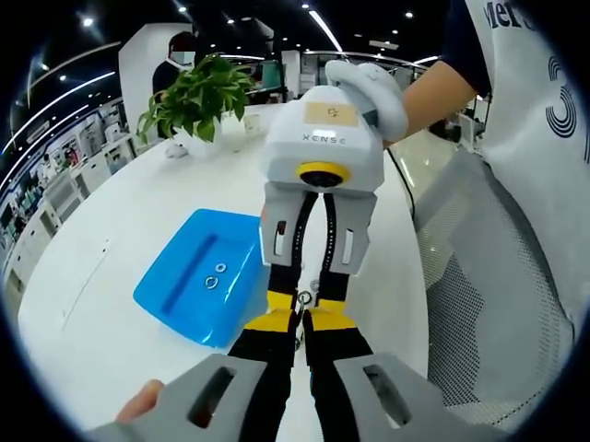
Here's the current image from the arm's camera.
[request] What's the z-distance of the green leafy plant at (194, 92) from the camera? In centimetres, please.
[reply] Roughly 38.3 cm from the viewpoint.
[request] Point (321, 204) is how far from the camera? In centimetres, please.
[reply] Roughly 35.8 cm from the viewpoint.
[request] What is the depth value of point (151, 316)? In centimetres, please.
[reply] That's 18.6 cm.
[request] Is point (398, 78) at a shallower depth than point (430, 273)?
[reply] No.
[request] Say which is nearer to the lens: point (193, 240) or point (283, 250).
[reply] It's point (283, 250).
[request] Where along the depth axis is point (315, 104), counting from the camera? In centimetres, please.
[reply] Point (315, 104) sits about 8.7 cm away.
